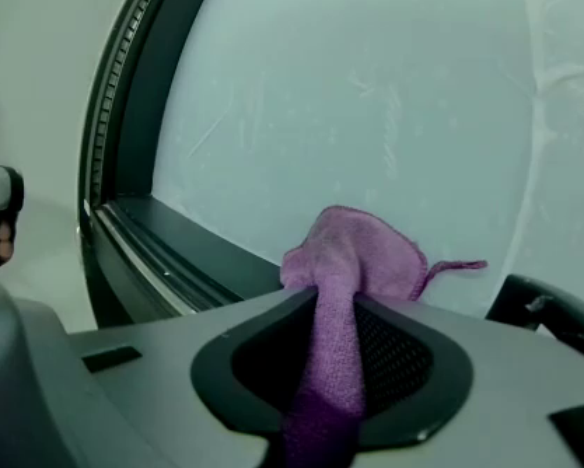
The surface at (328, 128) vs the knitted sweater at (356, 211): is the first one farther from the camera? Not visible.
Estimate, in the real 3D scene, the distance from the surface at (202, 67) to the purple cloth at (342, 258). (Unit: cm) 26.3 cm.
